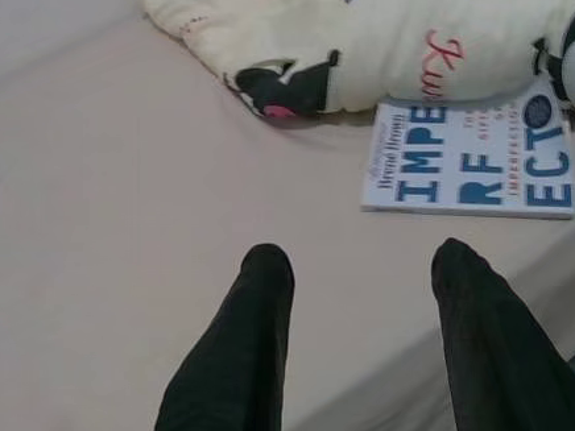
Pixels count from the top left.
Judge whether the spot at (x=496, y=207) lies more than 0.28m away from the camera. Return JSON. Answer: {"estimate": true}
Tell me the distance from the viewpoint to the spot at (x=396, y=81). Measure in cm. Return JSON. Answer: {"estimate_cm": 54.1}
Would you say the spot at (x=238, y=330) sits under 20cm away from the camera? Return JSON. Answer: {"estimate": true}
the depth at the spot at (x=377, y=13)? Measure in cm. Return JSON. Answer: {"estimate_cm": 53.3}
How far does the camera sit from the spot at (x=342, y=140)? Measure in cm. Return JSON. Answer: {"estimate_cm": 60.0}
